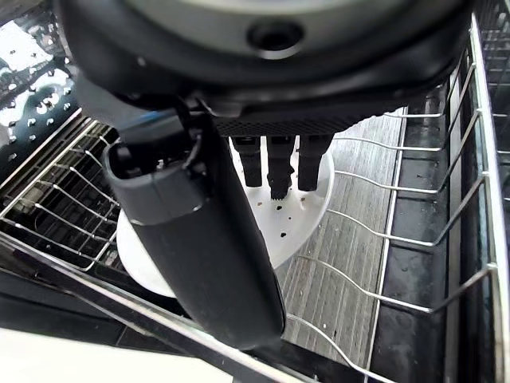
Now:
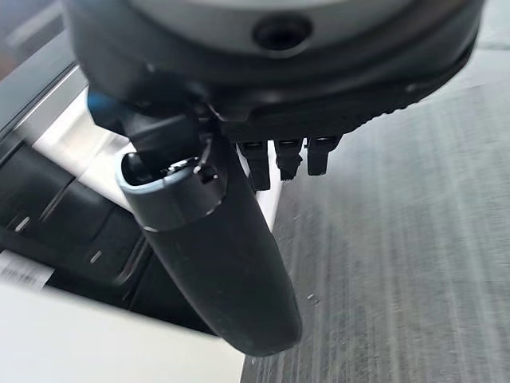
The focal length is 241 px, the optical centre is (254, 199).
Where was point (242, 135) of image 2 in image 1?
on the gripper
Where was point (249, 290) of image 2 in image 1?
on the gripper
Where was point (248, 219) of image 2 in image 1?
on the gripper
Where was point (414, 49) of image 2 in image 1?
on the gripper
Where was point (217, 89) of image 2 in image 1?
on the gripper
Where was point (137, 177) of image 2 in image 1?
on the gripper
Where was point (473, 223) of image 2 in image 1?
out of view
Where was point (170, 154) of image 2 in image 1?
on the gripper
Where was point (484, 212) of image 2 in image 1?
out of view
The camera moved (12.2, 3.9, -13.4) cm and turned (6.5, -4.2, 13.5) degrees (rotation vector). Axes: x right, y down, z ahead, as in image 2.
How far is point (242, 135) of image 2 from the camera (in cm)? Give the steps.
In image 1: it moves with the camera, so can't triangulate
Depth ≈ 6.9 cm
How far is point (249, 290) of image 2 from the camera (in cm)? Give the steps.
In image 1: it moves with the camera, so can't triangulate
Depth ≈ 7.9 cm
